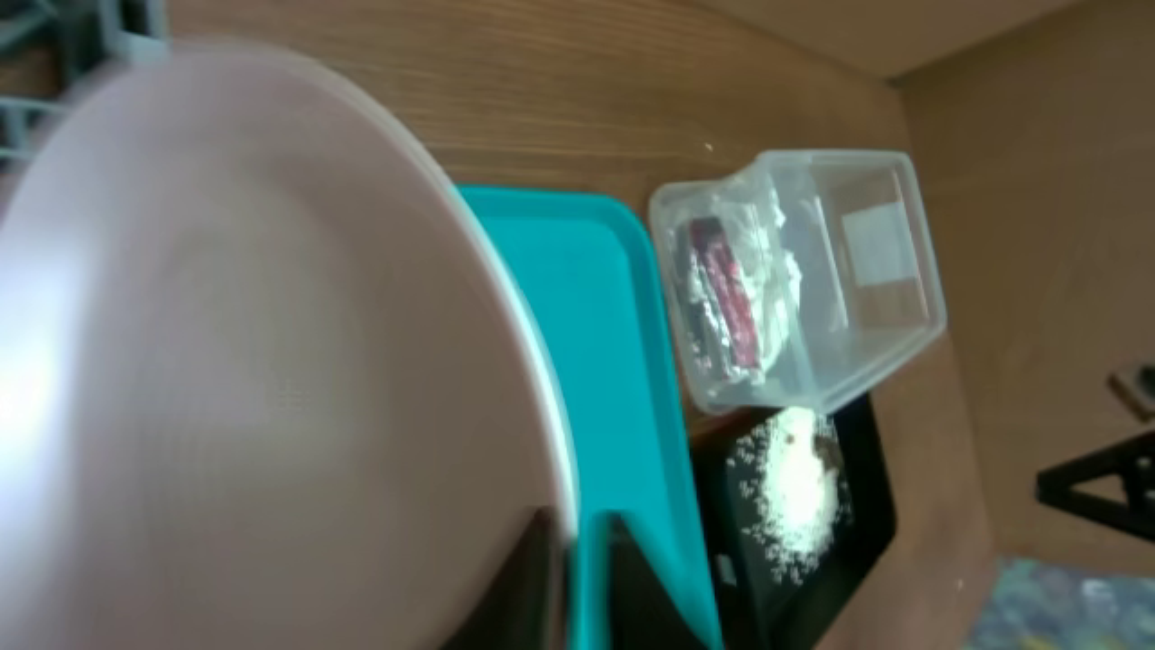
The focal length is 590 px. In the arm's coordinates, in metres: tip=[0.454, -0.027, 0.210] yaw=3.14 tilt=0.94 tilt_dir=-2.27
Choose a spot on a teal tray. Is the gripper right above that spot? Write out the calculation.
Teal tray: pixel (571, 242)
Where the gripper would land: (249, 480)
Error right in the picture ≈ 0.180 m
Error up in the picture ≈ 0.153 m
Picture right, in the arm's axes = (cos(yaw), sin(yaw)) = (cos(3.14), sin(3.14)) = (-1.000, 0.002)
Picture up, in the arm's axes = (-sin(yaw), cos(yaw)) = (-0.002, -1.000)
Move = error right * picture right + error up * picture up = 0.180 * (-1.000, 0.002) + 0.153 * (-0.002, -1.000) = (-0.180, -0.153) m
Target = tip + move = (0.454, -0.027) + (-0.180, -0.153) = (0.274, -0.180) m
Distance to move = sqrt((-0.180)^2 + (-0.153)^2) = 0.236 m
Lined up (within 0.02 m)? 0.236 >= 0.02, so no
